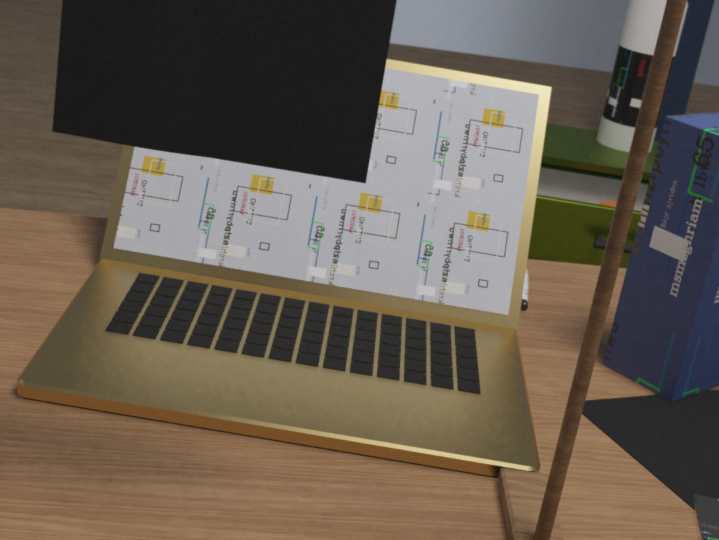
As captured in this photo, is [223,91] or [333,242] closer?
[223,91]

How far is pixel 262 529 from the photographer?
2.281ft

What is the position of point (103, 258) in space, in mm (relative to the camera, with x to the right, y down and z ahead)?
(-201, -9, 988)

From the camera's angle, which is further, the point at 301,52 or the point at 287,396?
the point at 287,396

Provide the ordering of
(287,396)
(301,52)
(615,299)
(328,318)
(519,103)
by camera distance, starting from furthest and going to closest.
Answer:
(615,299) → (519,103) → (328,318) → (287,396) → (301,52)

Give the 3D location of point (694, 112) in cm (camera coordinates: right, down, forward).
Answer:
(132.9, -62.5, 498.5)

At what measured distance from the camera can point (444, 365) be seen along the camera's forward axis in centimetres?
90.3

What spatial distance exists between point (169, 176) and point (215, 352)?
0.20 meters

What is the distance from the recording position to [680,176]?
35.71 inches

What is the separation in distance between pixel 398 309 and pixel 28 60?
10.846 ft

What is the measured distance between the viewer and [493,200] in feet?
3.32

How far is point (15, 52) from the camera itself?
4095 millimetres

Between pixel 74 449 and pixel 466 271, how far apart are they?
1.232 feet

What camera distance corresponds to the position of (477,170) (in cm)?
101.6

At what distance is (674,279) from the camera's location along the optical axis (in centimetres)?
92.2

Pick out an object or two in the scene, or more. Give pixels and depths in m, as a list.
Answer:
- laptop (325,288): 0.991 m

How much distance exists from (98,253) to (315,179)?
7.43 inches

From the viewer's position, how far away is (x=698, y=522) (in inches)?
30.65
